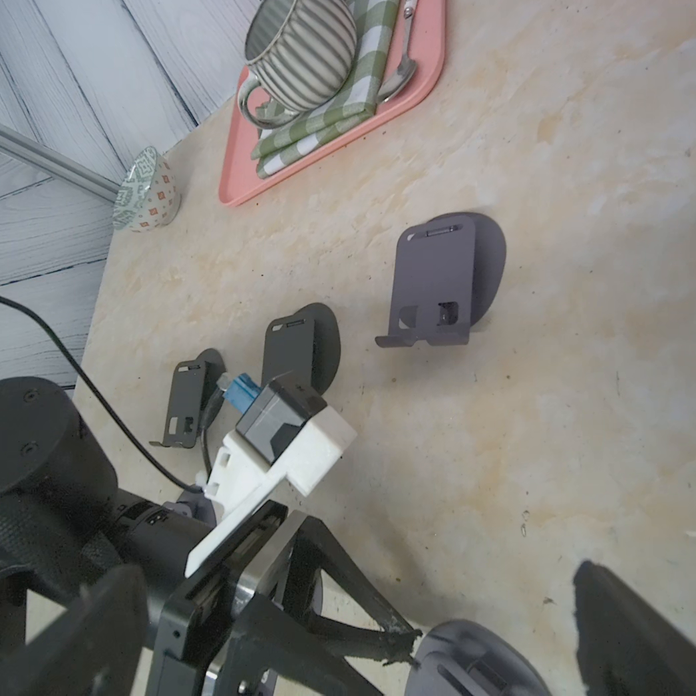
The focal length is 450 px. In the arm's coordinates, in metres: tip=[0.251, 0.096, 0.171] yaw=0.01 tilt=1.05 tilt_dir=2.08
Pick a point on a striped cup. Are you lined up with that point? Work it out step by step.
Striped cup: pixel (300, 37)
Spot straight below the gripper: (585, 552)
Error right in the picture: about -0.136 m
Error up in the picture: about 0.358 m
Picture right, in the arm's axes = (cos(yaw), sin(yaw)) = (cos(0.01), sin(0.01)) = (1.000, 0.010)
Picture up, in the arm's axes = (-sin(yaw), cos(yaw)) = (-0.010, 1.000)
Move = error right * picture right + error up * picture up = -0.136 * (1.000, 0.010) + 0.358 * (-0.010, 1.000) = (-0.140, 0.357) m
Target = tip + move = (0.251, 0.096) + (-0.140, 0.357) = (0.111, 0.453) m
Distance to move = sqrt((-0.140)^2 + 0.357^2) = 0.383 m
Lined up (within 0.02 m)? 0.383 >= 0.02, so no
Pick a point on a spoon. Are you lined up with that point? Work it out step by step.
Spoon: pixel (406, 68)
Spot straight below the gripper: (585, 552)
Error right in the picture: about -0.073 m
Error up in the picture: about 0.334 m
Picture right, in the arm's axes = (cos(yaw), sin(yaw)) = (cos(0.01), sin(0.01)) = (1.000, 0.010)
Picture up, in the arm's axes = (-sin(yaw), cos(yaw)) = (-0.010, 1.000)
Move = error right * picture right + error up * picture up = -0.073 * (1.000, 0.010) + 0.334 * (-0.010, 1.000) = (-0.076, 0.333) m
Target = tip + move = (0.251, 0.096) + (-0.076, 0.333) = (0.175, 0.429) m
Distance to move = sqrt((-0.076)^2 + 0.333^2) = 0.342 m
Lined up (within 0.02 m)? 0.342 >= 0.02, so no
